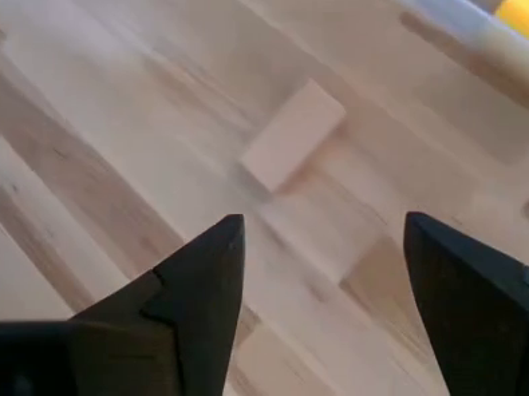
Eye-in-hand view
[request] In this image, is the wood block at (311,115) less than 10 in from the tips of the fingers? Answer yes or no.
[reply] Yes.
